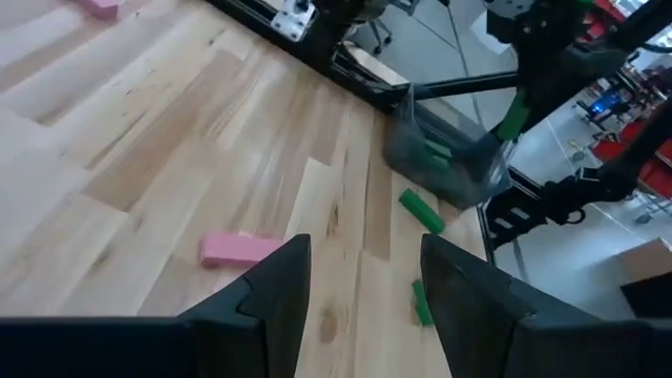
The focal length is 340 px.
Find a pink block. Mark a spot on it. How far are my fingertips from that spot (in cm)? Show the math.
Where the fingertips would meet: pixel (369, 251), depth ≈ 11.0 cm
Pink block: pixel (227, 248), depth ≈ 29.4 cm
Forward = object depth - fingertip depth = 29.4 - 11.0 = 18.4 cm
Right of the fingertips ≈ -10.6 cm
Down from the fingertips ≈ 3.0 cm
Straight-line distance = √(forward² + right² + down²) = √(18.4² + (-10.6)² + 3.0²) = 21.4 cm
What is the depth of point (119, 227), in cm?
26.7
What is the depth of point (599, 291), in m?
2.731
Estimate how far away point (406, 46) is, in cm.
326.8
